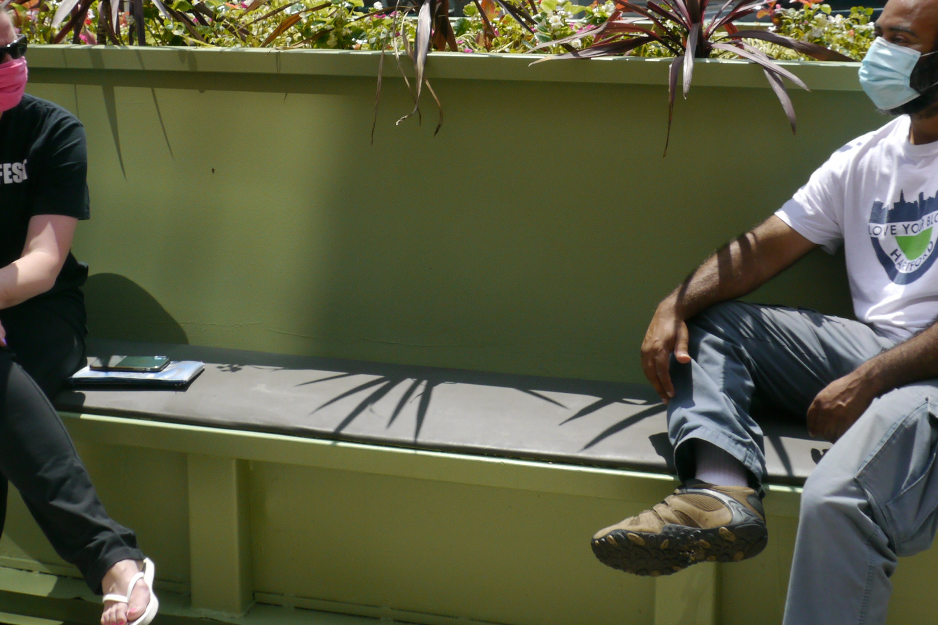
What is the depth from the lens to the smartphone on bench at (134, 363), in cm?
342.4
